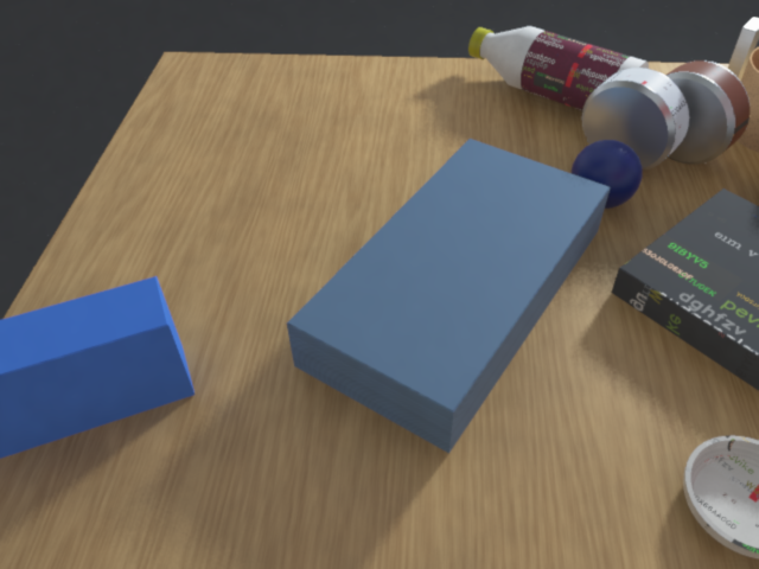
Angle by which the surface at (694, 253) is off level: 0 degrees
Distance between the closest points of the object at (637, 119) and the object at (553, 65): 1.3 centimeters
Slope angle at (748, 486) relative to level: 0 degrees
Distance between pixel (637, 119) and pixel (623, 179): 6.9 centimeters
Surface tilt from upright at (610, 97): 0 degrees
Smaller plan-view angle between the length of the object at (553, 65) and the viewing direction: 51 degrees
